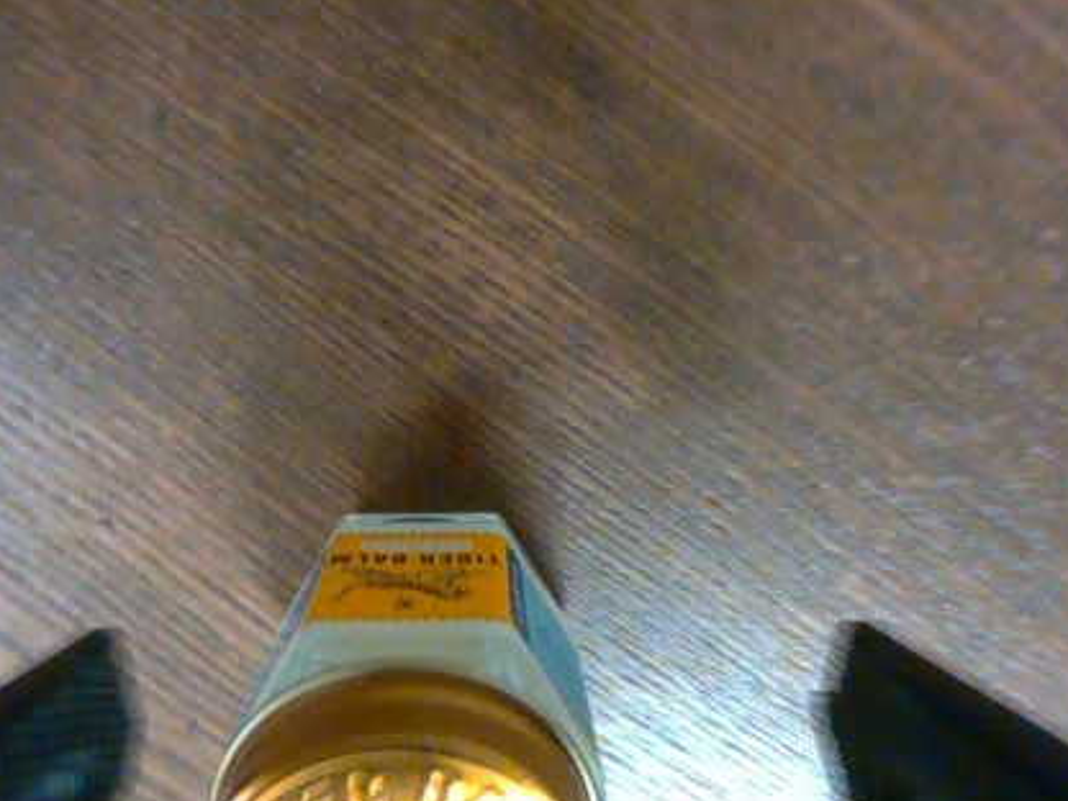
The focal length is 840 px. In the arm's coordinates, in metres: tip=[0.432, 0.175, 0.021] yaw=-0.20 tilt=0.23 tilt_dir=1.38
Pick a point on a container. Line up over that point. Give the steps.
Container: pixel (414, 732)
Where the gripper would land: (480, 671)
Error right in the image ≈ -0.006 m
Error up in the image ≈ 0.006 m, after correcting for the viewing angle (in raw pixels, the point is below the landing spot)
Image right, in the arm's axes = (cos(yaw), sin(yaw)) = (cos(-0.20), sin(-0.20)) = (0.980, -0.199)
Image up, in the arm's axes = (-sin(yaw), cos(yaw)) = (0.199, 0.980)
Move = error right × image right + error up × image up = -0.006 × (0.980, -0.199) + 0.006 × (0.199, 0.980) = (-0.005, 0.007) m
New position = tip + move = (0.432, 0.175) + (-0.005, 0.007) = (0.427, 0.182) m
Length of the move = √((-0.005)² + 0.007²) = 0.009 m
Lined up before moving (within 0.02 m)? 0.009 < 0.02, so yes
